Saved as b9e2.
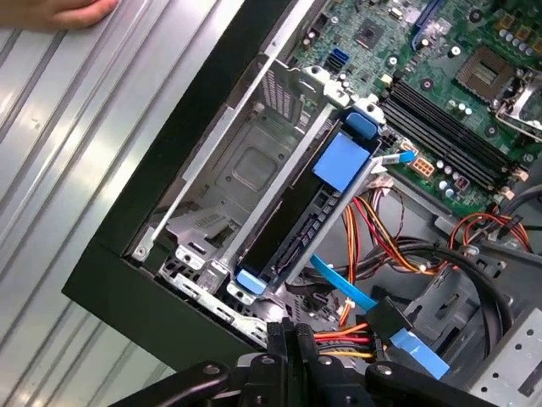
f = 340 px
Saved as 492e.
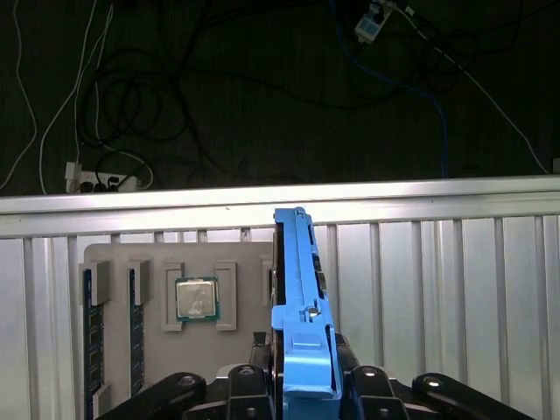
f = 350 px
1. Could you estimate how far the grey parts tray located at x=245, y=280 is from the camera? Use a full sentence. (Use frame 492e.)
Seen from the camera, the grey parts tray located at x=245, y=280 lies at a depth of 0.312 metres.
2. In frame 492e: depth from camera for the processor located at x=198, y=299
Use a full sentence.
Looking through the camera, the processor located at x=198, y=299 is about 0.299 metres away.
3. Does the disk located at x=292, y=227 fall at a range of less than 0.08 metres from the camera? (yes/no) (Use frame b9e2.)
no
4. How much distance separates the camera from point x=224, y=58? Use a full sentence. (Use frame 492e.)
Along the camera's viewing axis, point x=224, y=58 is 1.144 metres out.
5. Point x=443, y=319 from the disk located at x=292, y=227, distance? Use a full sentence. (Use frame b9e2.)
A string stretched from point x=443, y=319 to the disk located at x=292, y=227 would measure 0.185 metres.
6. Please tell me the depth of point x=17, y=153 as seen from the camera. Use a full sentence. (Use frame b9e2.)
The camera's distance to point x=17, y=153 comes out to 0.347 metres.
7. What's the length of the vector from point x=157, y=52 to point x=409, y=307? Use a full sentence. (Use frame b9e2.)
The segment joining point x=157, y=52 and point x=409, y=307 has a length of 0.341 metres.
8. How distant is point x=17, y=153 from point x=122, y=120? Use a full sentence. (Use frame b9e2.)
The distance of point x=122, y=120 from point x=17, y=153 is about 0.117 metres.
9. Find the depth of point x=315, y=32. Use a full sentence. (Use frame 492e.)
Point x=315, y=32 lies at roughly 1.152 metres from the camera.
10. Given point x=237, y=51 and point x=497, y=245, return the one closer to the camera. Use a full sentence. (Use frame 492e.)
Depth-wise, of point x=237, y=51 and point x=497, y=245, the nearer is point x=497, y=245.
